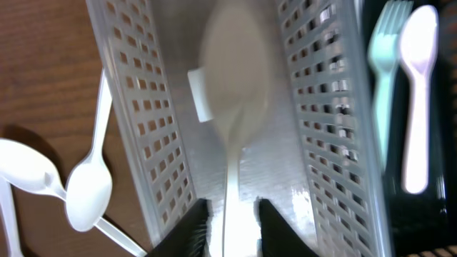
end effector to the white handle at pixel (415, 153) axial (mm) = 102
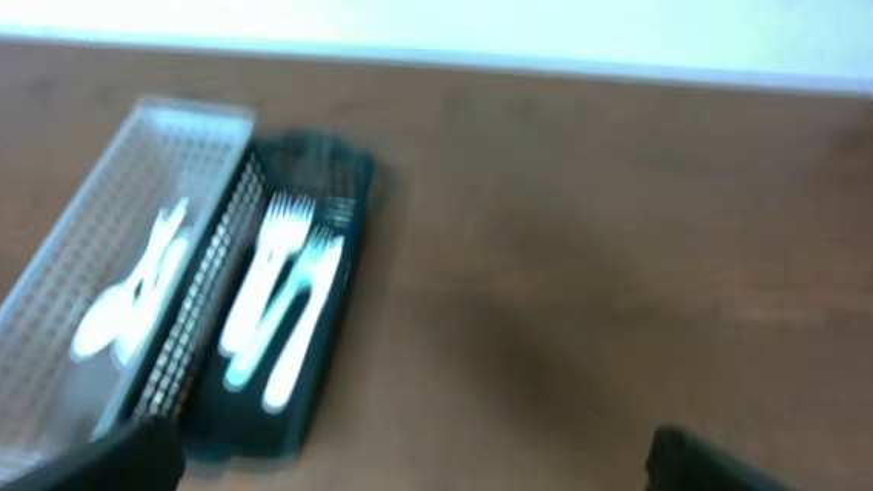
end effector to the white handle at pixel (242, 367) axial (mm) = 292
